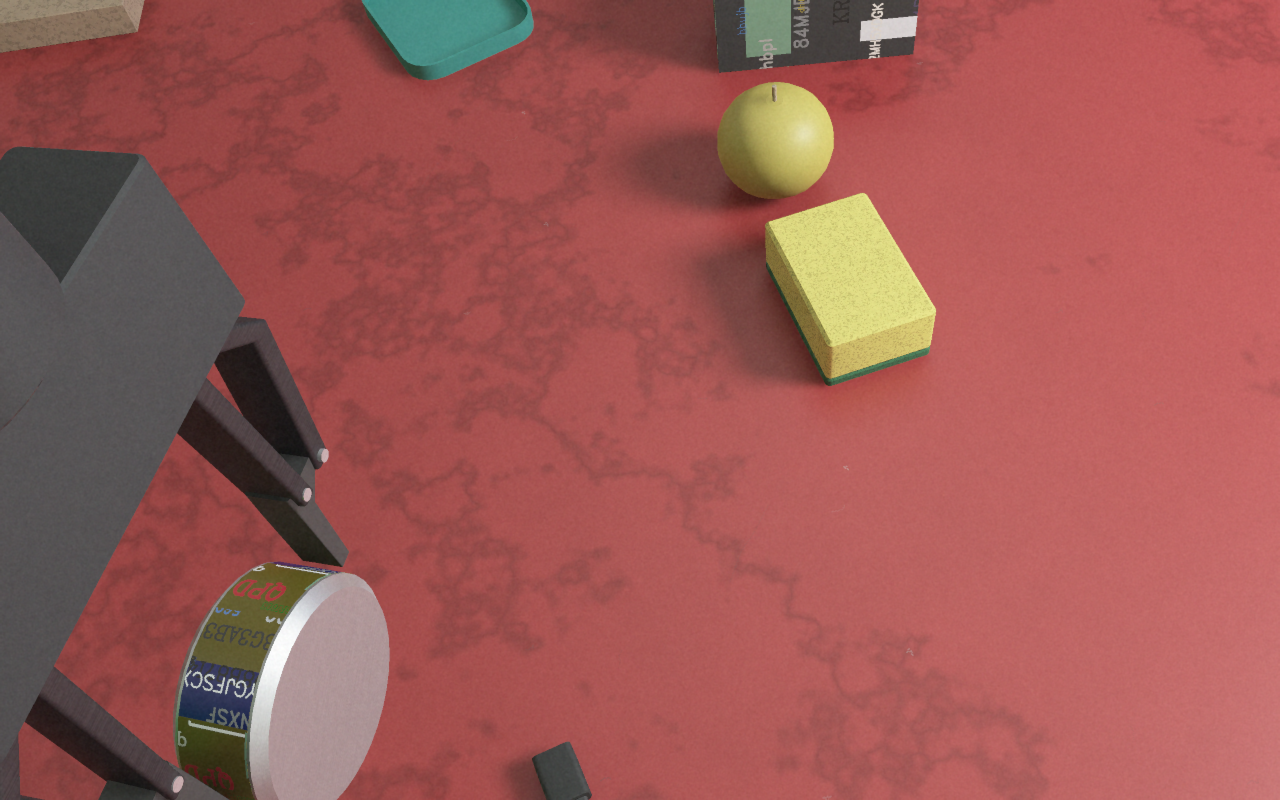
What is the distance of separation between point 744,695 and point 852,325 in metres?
0.19

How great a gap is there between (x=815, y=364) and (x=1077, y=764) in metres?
0.24

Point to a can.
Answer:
(283, 685)

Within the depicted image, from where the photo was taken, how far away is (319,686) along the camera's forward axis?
39.7 centimetres

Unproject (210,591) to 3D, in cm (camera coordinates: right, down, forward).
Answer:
(-21.6, 9.6, 60.2)

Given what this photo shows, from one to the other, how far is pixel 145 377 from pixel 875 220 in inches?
17.30

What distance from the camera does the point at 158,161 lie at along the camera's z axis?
0.79m

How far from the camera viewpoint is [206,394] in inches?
13.10

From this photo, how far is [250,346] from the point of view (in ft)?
1.17

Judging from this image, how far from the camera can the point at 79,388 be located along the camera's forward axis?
273mm

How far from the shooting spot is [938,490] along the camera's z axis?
0.59 meters

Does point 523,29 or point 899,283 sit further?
point 523,29

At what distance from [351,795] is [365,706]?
130mm

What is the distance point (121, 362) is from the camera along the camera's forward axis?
0.28 meters

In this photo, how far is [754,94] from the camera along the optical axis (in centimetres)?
67.7

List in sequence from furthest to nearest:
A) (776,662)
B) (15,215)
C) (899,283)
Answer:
1. (899,283)
2. (776,662)
3. (15,215)

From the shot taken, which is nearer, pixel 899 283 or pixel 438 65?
pixel 899 283

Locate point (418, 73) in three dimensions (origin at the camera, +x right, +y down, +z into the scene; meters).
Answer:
(-0.148, -0.219, 0.802)
